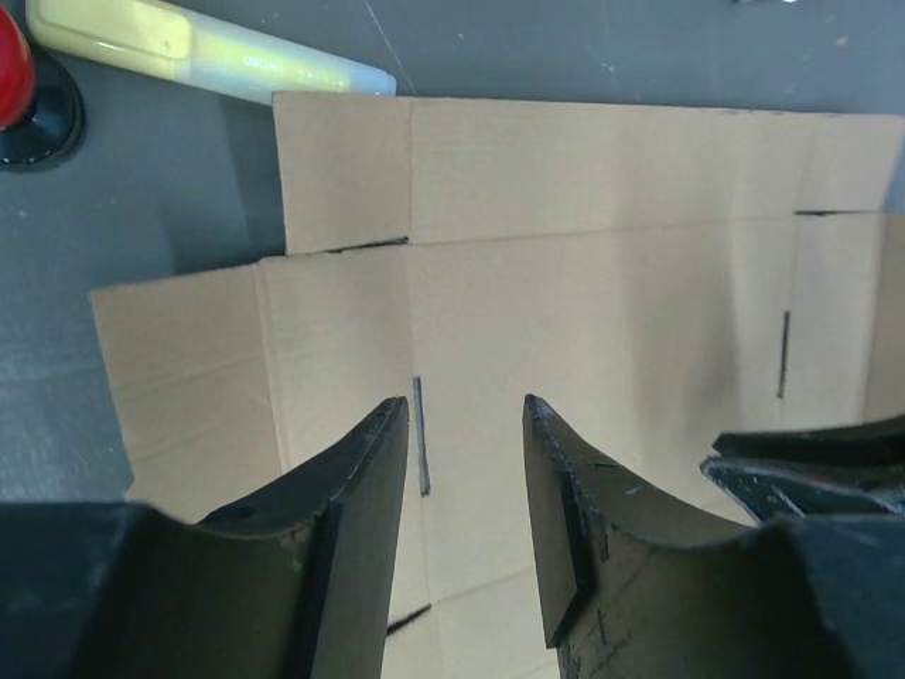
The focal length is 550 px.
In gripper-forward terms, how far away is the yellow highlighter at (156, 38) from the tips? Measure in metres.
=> Close to 0.108 m.
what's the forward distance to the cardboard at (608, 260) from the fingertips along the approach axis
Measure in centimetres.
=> 13.8 cm or so.
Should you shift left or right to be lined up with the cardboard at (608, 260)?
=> Right, judging by the image.
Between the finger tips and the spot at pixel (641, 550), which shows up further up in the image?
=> In the image, the finger tips appear further up.
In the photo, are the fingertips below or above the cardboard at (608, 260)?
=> In the photo, the fingertips are below the cardboard at (608, 260).
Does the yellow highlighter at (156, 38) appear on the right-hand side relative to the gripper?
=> no
